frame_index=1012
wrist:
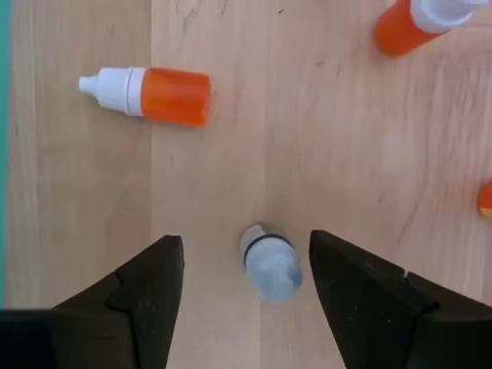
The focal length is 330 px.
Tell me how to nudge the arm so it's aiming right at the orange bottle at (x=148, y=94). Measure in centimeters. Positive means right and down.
[-3.5, -4.5]
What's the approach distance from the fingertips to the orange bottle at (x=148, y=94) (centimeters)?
2.6
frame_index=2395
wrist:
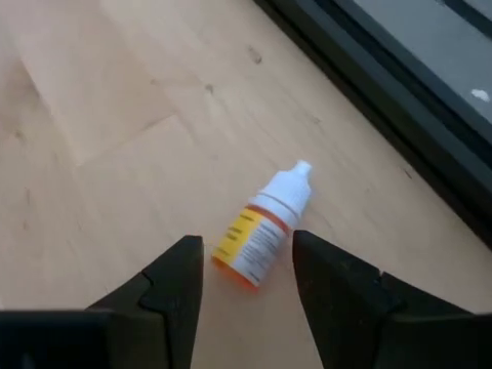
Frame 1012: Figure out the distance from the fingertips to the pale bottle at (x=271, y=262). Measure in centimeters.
1.4
